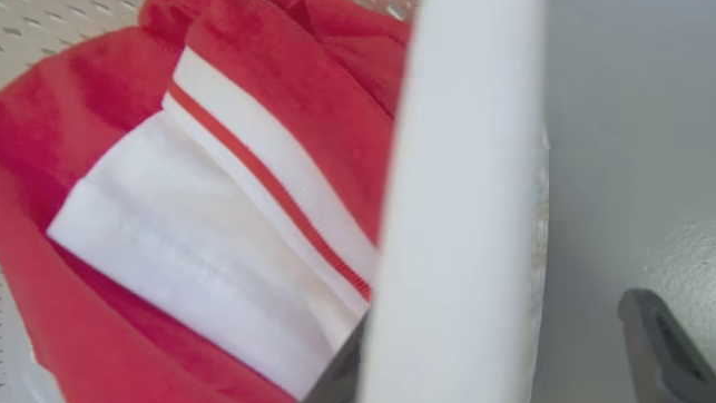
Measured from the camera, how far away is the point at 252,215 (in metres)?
0.151

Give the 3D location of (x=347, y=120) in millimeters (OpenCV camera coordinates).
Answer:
(-2, -21, 154)

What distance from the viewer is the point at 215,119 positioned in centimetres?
15.3

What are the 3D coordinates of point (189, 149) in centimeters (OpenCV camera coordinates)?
(-4.2, -1.3, 15.7)

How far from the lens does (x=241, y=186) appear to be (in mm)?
152

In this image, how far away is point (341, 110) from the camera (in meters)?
0.156

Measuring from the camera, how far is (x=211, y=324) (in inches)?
5.77

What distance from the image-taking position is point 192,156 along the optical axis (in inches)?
6.15

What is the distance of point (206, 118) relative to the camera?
154 mm

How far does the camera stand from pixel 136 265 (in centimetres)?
15.2

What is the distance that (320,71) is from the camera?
163 mm

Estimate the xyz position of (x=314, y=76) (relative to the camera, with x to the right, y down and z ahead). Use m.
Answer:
(-0.011, -0.034, 0.162)
